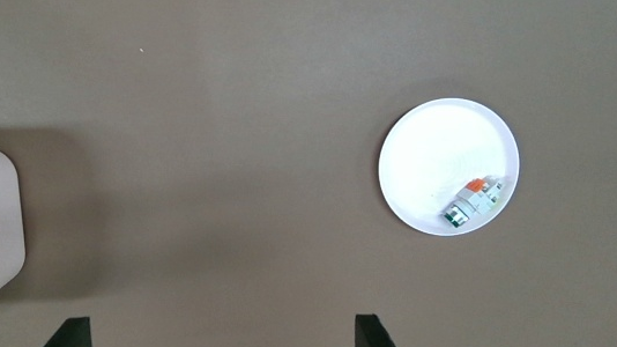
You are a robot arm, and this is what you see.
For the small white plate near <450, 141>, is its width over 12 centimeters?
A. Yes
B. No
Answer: A
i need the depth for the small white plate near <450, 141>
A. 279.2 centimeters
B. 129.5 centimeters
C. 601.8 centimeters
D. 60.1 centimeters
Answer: D
